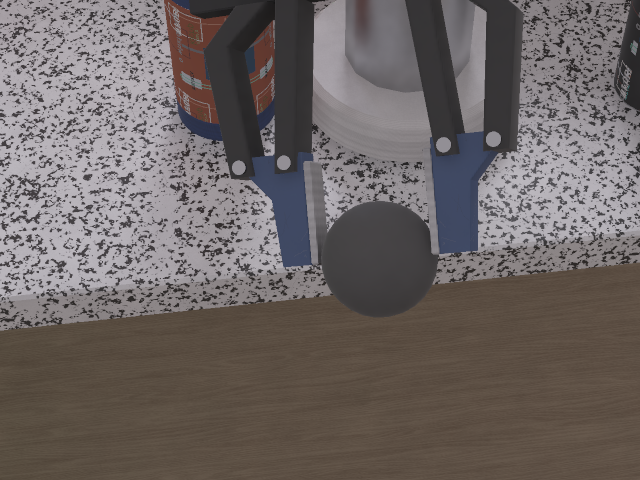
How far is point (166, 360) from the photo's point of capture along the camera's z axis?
1.798 m

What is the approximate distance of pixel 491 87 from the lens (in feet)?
1.288

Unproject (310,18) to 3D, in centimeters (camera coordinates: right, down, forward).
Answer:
(-0.3, -7.0, 42.2)

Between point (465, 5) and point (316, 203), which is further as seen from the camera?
point (465, 5)

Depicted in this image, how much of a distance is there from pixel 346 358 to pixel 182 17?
1098 millimetres

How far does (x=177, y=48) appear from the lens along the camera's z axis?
76.8 cm

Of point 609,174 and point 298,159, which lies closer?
point 298,159

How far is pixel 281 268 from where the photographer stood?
75.0 centimetres

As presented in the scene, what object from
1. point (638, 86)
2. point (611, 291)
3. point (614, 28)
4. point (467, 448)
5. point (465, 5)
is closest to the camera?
point (465, 5)

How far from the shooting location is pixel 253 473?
168.8 cm

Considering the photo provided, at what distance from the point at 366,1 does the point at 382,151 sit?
92 millimetres

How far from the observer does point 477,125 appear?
790 mm

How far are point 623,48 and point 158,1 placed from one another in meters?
0.308

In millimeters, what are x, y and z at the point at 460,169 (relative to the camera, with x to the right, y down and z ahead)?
(42, -21, 398)

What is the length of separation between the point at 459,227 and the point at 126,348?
4.767 ft

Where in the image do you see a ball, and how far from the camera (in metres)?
(379, 259), 0.394 metres

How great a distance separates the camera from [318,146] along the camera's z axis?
809 mm

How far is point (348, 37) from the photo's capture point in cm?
79.2
